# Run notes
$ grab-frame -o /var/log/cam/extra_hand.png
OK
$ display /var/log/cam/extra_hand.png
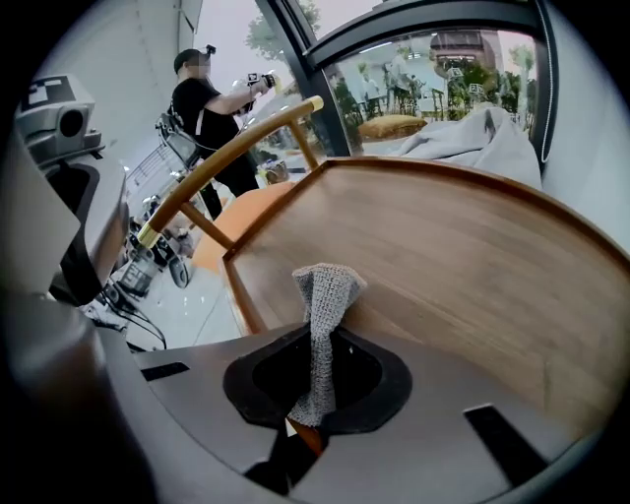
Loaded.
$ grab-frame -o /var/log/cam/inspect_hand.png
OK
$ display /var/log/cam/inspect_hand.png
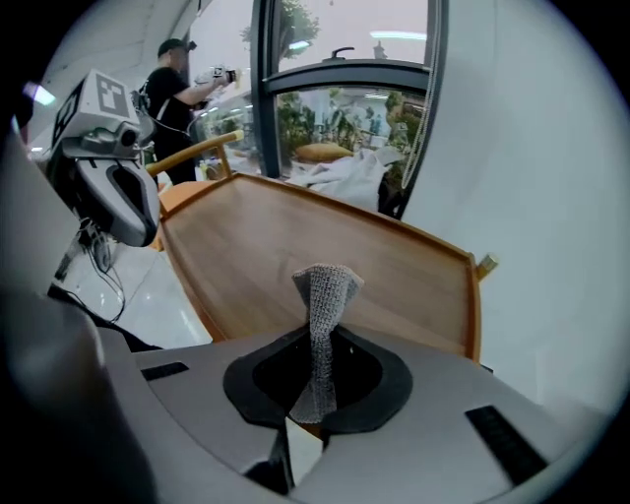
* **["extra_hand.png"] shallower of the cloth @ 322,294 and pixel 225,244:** The cloth @ 322,294.
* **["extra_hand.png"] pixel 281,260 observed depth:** 18.2cm.
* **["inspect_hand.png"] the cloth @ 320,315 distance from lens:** 8.9cm.
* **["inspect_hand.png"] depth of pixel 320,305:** 8.9cm.
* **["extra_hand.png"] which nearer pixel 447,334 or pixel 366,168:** Pixel 447,334.
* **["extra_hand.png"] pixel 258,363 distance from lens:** 5.7cm.
